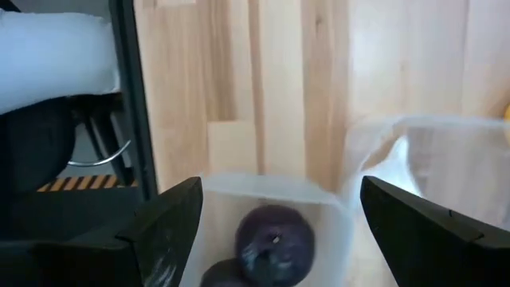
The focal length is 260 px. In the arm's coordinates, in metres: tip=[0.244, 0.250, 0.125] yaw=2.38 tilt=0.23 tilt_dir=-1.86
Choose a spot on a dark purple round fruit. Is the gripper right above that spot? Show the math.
Dark purple round fruit: at (275, 237)
Going straight down, the gripper lands at: (283, 143)
Offset right in the picture ≈ -0.005 m
Offset up in the picture ≈ -0.067 m
Picture right, in the arm's axes = (cos(yaw), sin(yaw)) = (cos(2.38), sin(2.38)) = (-0.724, 0.690)
Picture up, in the arm's axes = (-sin(yaw), cos(yaw)) = (-0.690, -0.724)
Move = offset right × picture right + offset up × picture up = -0.005 × (-0.724, 0.690) + (-0.067) × (-0.690, -0.724) = (0.050, 0.045) m
Goal = tip + move = (0.244, 0.250) + (0.050, 0.045) = (0.294, 0.295) m
Distance to move = √(0.050² + 0.045²) = 0.067 m
Lined up (within 0.02 m)? 0.067 ≥ 0.02, so no
